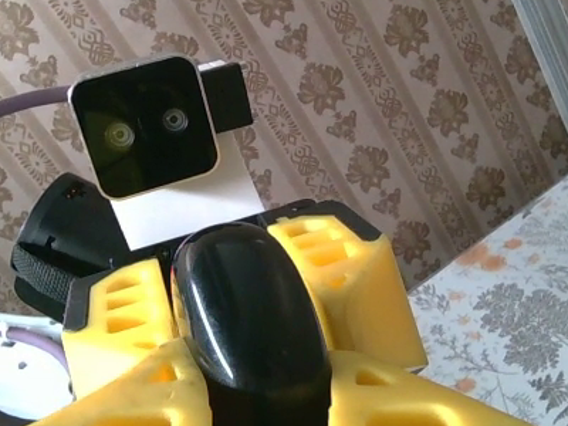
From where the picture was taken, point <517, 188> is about 0.862 metres away.
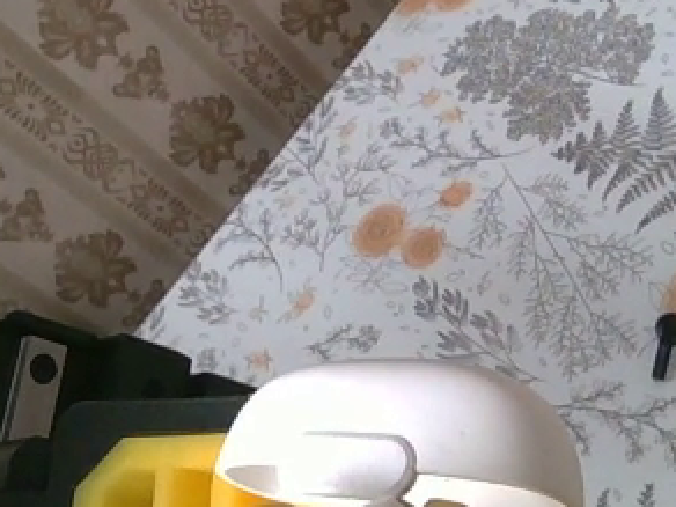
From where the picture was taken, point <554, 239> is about 0.496 metres away.
